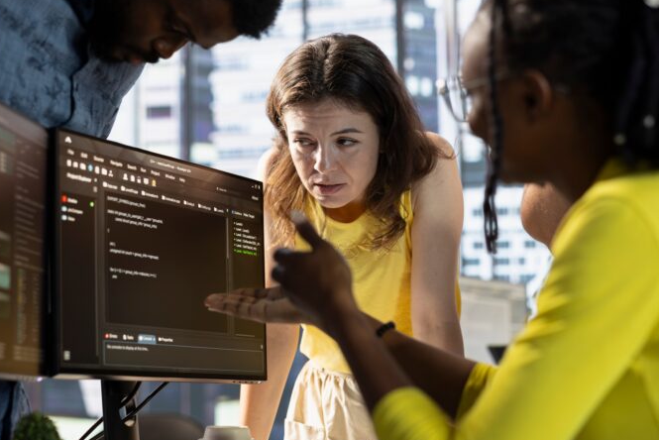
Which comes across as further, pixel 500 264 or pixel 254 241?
pixel 500 264

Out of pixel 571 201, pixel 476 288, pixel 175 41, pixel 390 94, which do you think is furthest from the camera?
pixel 476 288

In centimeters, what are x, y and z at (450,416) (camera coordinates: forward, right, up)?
(124, 15, -25)

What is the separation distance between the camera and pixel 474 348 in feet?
14.2

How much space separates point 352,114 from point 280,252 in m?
0.74

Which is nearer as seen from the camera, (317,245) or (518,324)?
(317,245)

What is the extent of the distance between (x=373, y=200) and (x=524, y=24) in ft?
2.85

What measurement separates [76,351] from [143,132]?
4308mm

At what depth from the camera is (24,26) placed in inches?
50.4

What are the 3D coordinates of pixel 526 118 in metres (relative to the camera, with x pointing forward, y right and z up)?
(1.06, 0.21, 0.11)

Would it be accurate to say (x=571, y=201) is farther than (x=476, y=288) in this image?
No

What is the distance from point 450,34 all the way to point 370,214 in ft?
11.3

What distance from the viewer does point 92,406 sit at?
17.0 feet

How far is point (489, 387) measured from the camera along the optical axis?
99 centimetres

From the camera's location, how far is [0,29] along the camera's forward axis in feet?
4.06

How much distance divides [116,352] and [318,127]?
0.64m

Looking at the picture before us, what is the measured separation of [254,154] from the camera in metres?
5.31

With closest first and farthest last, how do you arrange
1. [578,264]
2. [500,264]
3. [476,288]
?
[578,264], [476,288], [500,264]

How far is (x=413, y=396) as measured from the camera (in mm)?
1006

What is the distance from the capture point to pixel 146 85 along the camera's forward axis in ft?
18.1

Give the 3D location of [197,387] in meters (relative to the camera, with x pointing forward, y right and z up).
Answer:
(5.22, -0.69, -0.88)

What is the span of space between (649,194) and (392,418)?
0.34 meters

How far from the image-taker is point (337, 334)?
1.05m
